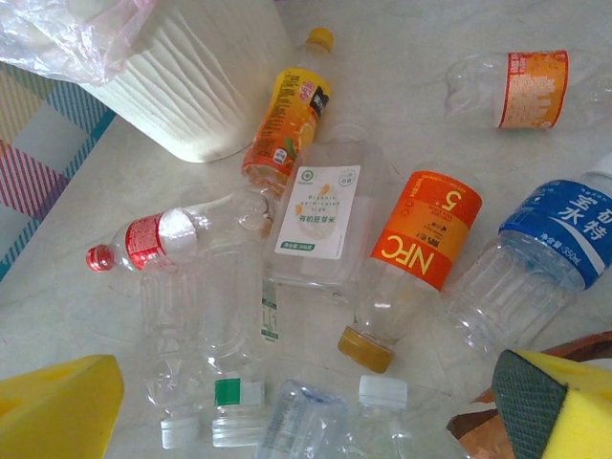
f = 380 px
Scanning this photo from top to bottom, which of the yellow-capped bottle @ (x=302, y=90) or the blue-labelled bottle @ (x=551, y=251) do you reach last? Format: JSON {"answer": "the blue-labelled bottle"}
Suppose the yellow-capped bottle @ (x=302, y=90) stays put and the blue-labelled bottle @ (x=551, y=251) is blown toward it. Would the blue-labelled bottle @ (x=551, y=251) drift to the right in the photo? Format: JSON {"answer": "no"}
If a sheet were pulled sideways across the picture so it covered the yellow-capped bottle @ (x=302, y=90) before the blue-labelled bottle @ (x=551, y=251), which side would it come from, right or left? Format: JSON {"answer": "left"}
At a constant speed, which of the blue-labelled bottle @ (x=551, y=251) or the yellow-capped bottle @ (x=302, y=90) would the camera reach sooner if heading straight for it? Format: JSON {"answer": "the blue-labelled bottle"}
